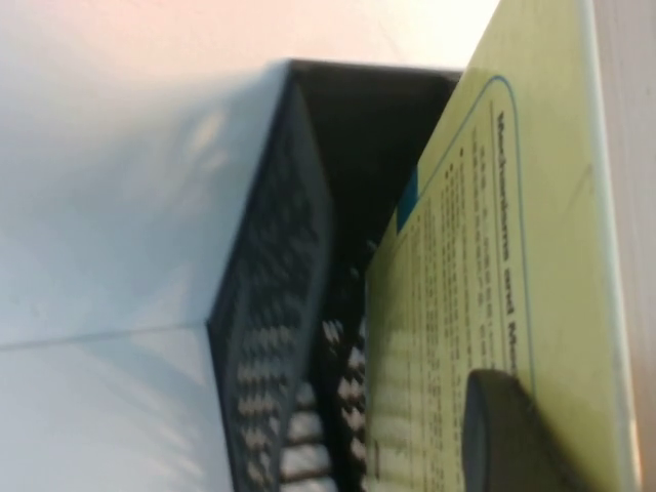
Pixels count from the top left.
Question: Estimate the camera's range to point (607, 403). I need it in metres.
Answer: Looking through the camera, point (607, 403) is about 0.075 metres away.

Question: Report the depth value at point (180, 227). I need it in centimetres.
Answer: The range from the camera to point (180, 227) is 40.4 centimetres.

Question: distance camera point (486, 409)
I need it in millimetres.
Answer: From the viewpoint of this photo, point (486, 409) is 94 millimetres away.

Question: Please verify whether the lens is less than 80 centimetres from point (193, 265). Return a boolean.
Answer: True

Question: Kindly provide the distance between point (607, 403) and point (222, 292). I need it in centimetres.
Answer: Taking depth into account, point (607, 403) and point (222, 292) are 41.9 centimetres apart.

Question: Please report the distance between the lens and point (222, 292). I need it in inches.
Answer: From the lens, point (222, 292) is about 18.9 inches away.

